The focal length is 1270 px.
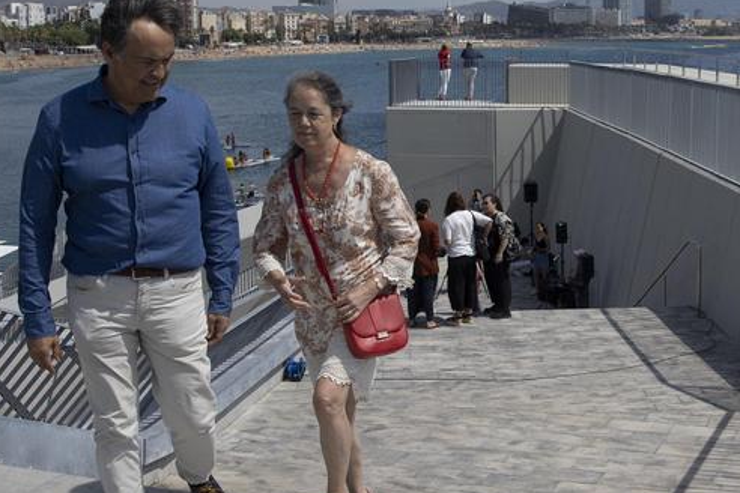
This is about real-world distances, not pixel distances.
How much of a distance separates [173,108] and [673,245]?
11633mm

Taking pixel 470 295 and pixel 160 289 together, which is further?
pixel 470 295

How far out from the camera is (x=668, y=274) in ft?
49.6

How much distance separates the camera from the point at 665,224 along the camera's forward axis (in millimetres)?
16019

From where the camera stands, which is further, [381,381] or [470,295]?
[470,295]

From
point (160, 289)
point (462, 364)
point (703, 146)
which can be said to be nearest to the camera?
point (160, 289)

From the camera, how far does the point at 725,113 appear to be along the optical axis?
13627 mm

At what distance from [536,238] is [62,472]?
16.1 metres

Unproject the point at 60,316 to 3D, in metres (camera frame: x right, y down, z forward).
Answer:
(-3.81, 0.86, 16.43)

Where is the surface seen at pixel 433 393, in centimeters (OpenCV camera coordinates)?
(53, 120, 1044)

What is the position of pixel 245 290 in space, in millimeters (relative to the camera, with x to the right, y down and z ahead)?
(-1739, 625, 18477)

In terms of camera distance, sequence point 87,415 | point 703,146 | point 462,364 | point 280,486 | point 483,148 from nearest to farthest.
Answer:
point 280,486 → point 87,415 → point 462,364 → point 703,146 → point 483,148

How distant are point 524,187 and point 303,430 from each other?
19.3 metres

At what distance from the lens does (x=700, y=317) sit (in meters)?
13.0

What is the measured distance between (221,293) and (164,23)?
3.33ft

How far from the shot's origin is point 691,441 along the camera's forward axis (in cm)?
839

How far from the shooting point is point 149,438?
761 cm

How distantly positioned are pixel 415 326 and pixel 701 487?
7.23 metres

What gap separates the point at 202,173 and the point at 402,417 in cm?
513

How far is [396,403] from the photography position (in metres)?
10.0

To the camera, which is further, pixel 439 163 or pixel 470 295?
pixel 439 163

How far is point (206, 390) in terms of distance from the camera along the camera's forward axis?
4898mm

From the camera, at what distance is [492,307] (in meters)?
15.4
